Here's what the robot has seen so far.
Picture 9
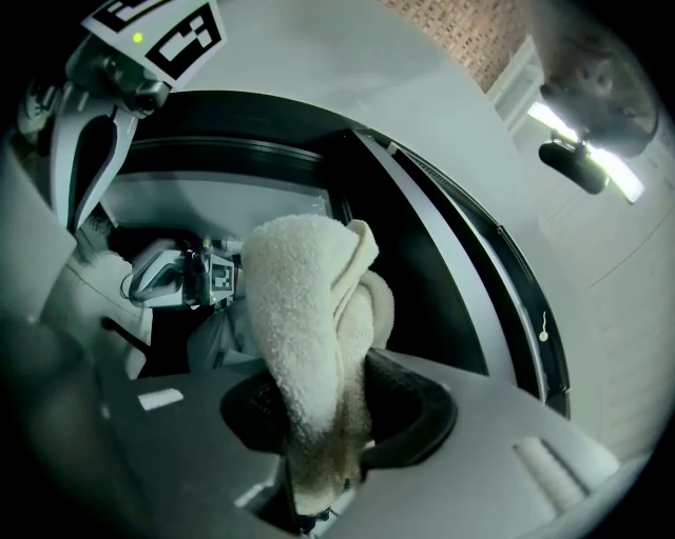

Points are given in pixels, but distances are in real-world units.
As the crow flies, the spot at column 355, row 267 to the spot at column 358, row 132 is 0.38 m.
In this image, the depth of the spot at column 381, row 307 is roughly 0.09 m.
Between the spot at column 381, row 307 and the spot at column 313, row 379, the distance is 0.05 m.
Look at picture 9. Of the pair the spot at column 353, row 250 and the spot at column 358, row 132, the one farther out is the spot at column 358, row 132.
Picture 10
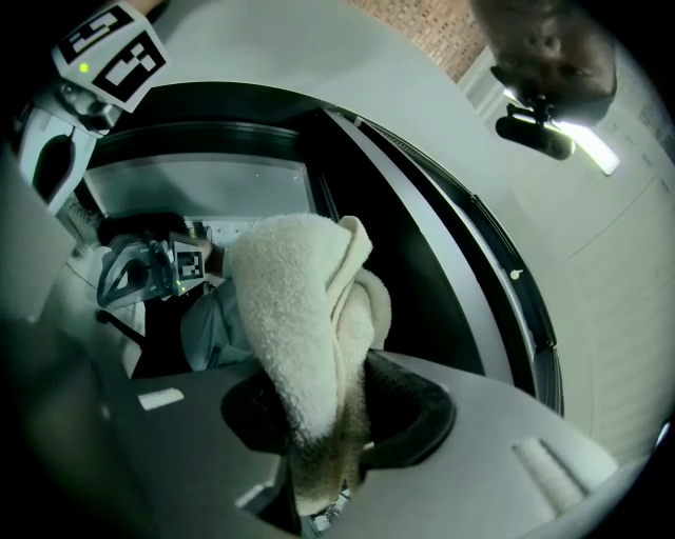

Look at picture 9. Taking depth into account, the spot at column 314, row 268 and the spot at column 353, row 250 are 0.03 m apart.
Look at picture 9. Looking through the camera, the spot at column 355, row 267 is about 0.08 m away.
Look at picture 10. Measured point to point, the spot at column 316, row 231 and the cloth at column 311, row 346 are 0.05 m apart.
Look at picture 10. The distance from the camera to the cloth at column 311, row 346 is 0.06 m.
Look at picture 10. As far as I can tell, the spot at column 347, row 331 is 0.08 m from the camera.
